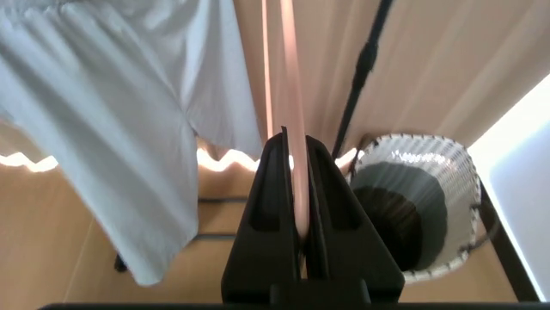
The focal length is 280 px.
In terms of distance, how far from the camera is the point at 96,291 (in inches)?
37.09

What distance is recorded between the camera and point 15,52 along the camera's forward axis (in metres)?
0.343
